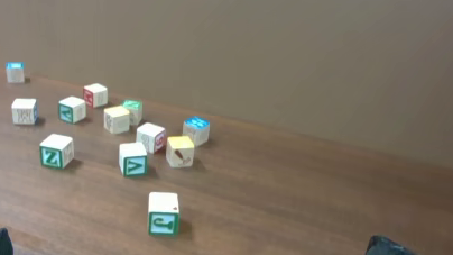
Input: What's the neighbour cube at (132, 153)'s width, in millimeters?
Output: about 34 mm
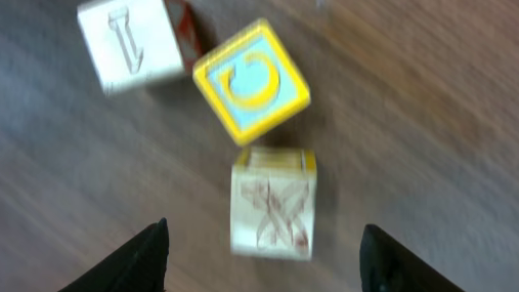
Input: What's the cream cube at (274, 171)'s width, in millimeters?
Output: about 28 mm
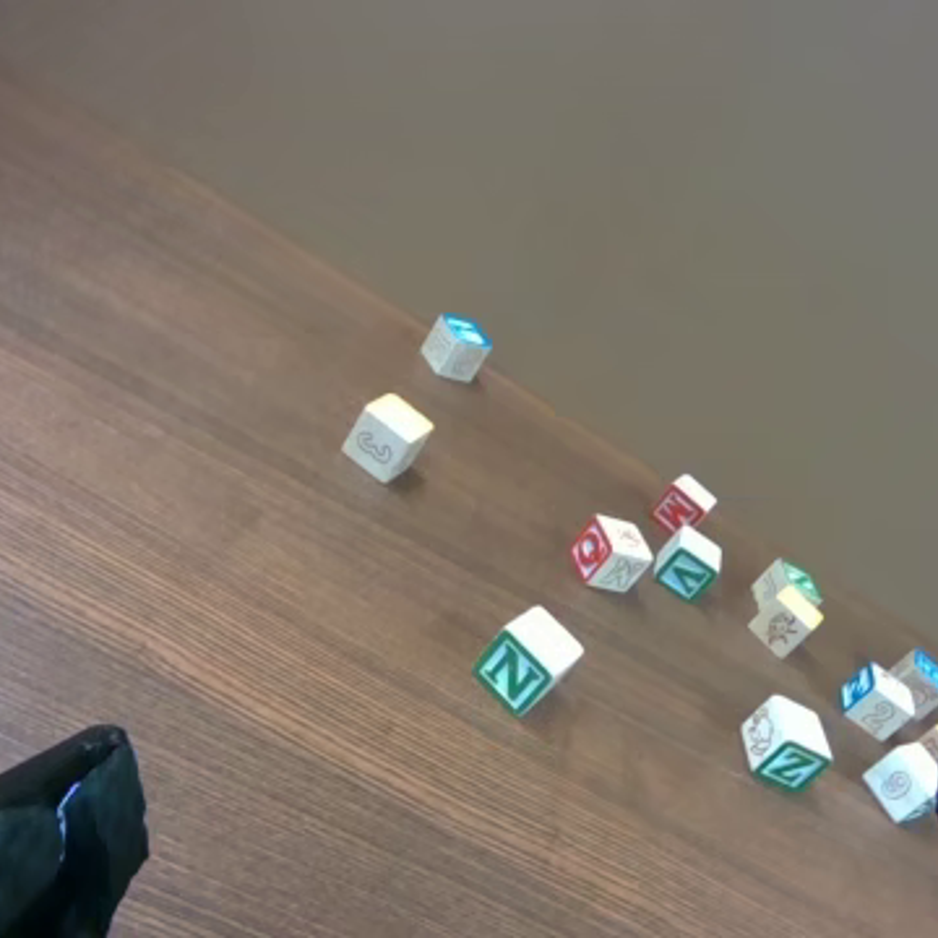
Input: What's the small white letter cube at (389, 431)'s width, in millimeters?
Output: about 34 mm
